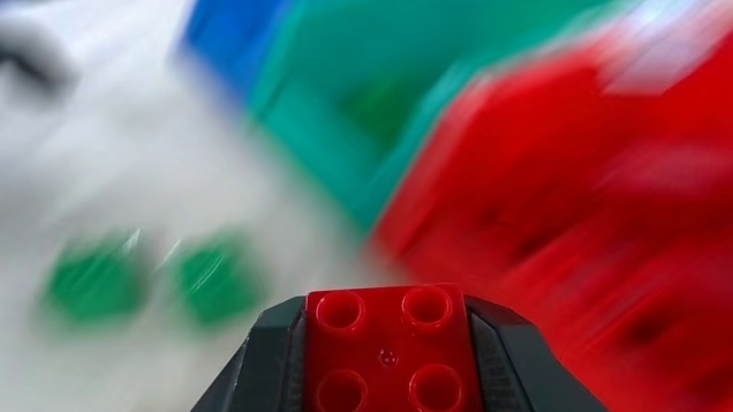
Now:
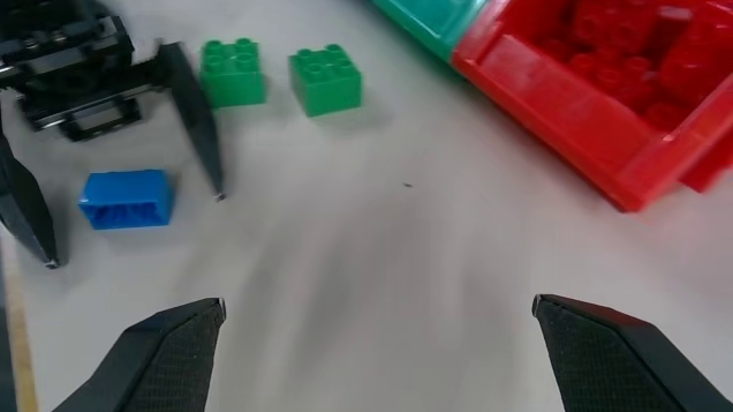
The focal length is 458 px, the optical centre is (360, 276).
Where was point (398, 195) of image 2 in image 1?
out of view
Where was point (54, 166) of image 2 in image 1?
out of view
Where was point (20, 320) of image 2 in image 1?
out of view
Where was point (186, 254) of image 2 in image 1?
out of view
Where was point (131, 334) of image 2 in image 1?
on the gripper
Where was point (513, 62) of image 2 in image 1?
[454, 257]
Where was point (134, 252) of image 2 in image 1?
out of view
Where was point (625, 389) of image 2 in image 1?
on the gripper
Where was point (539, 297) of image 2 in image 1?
on the gripper
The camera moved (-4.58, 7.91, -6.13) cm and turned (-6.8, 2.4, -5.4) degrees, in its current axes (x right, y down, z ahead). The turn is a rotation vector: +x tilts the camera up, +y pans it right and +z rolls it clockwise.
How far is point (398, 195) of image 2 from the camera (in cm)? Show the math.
Match in image 1: out of view, so can't triangulate
Estimated depth ~ 21.6 cm
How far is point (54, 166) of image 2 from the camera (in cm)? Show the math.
Match in image 1: out of view, so can't triangulate
Estimated depth ~ 21.3 cm
